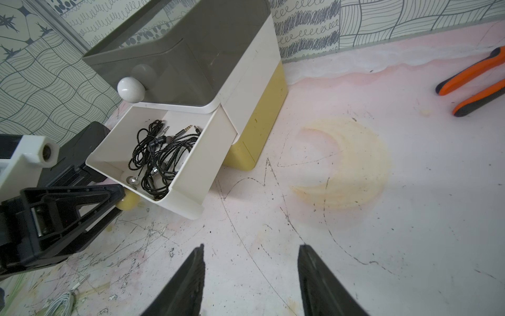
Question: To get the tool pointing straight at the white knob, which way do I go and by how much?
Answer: Left: 143 mm and up: 60 mm.

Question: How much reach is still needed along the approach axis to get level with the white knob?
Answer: 154 mm.

